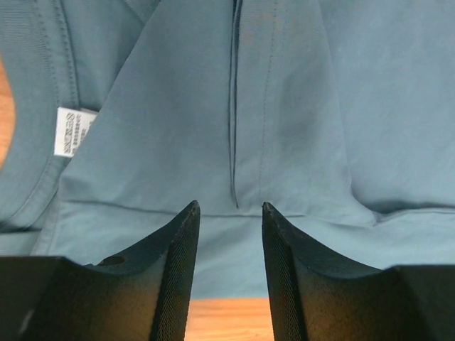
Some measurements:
[request] what's the x/y/z offset of the small white label from the fingertips in cm? camera axes: x forward, y left, z up
[reply] (-1.1, 7.9, 4.6)
